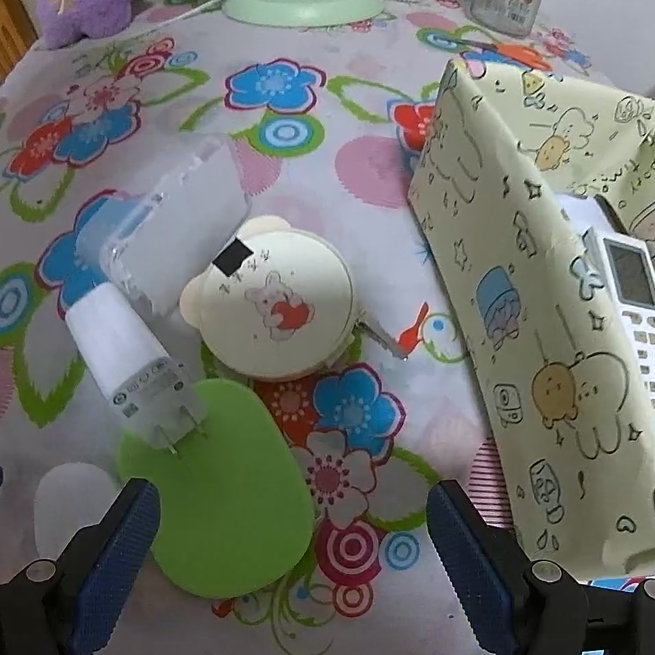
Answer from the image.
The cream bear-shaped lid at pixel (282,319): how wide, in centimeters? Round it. 7
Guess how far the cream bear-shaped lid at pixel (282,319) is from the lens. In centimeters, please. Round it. 18
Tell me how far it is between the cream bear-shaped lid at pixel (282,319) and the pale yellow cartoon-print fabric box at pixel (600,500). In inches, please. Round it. 6
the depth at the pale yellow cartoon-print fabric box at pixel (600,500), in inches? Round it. 4
